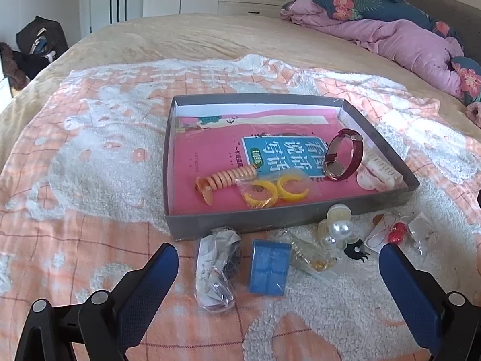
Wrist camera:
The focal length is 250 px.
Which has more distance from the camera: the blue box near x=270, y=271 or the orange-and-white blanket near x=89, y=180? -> The orange-and-white blanket
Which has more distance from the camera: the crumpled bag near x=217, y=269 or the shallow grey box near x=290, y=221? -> The shallow grey box
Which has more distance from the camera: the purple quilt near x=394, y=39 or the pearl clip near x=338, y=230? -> The purple quilt
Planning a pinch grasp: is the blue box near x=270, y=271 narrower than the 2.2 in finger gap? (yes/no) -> Yes
